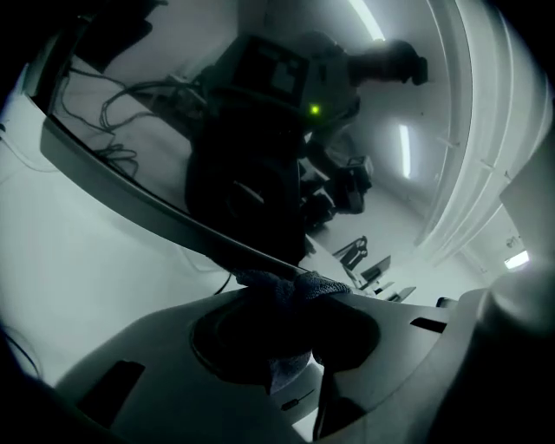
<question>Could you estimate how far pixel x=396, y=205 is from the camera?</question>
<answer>About 94.5 centimetres.</answer>
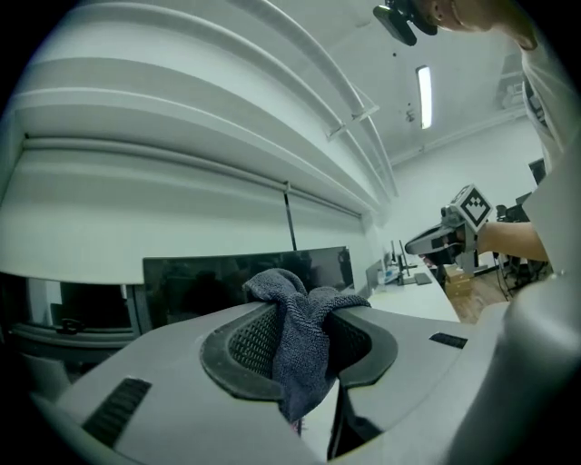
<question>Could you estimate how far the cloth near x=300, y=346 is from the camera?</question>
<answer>About 8.1 centimetres.</answer>
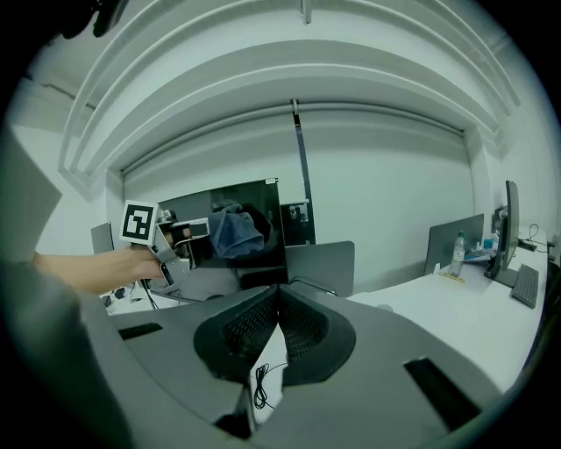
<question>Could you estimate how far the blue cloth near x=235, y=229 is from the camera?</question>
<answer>About 23.0 centimetres.</answer>
